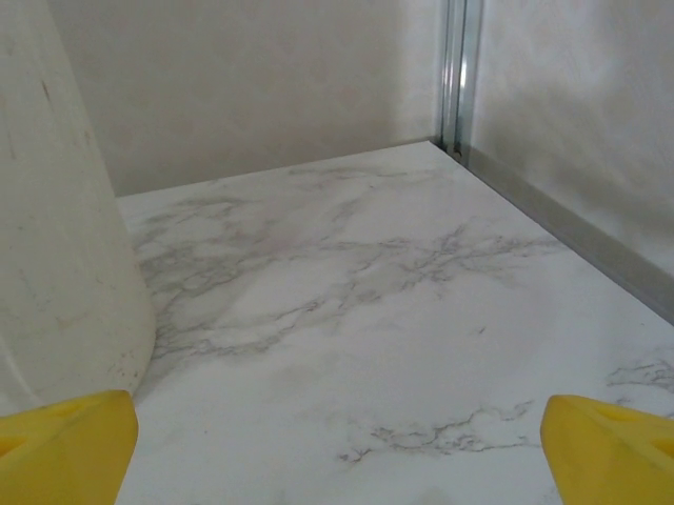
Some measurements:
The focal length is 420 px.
What distance separates the spot at (35, 89) from the camera?
A: 535mm
B: 284mm
C: 1005mm
D: 151mm
D
How much extra distance from the camera does the spot at (444, 44) have compared with the spot at (529, 388)?
A: 256mm
B: 134mm
A
What's the as-the-crow-flies distance from the spot at (643, 241) to the spot at (414, 347)?
A: 112mm
B: 62mm
C: 204mm
D: 371mm
C
Camera distance of the spot at (428, 311)?
A: 261mm
B: 166mm
A
Please estimate how far the spot at (444, 44) lies from the spot at (428, 311).
A: 626mm
B: 350mm
B
What's the depth of the spot at (134, 106) in this frame?
A: 426mm
B: 296mm
C: 613mm
A
Is the spot at (414, 347) less than 590mm from the camera?
A: No
B: Yes
B
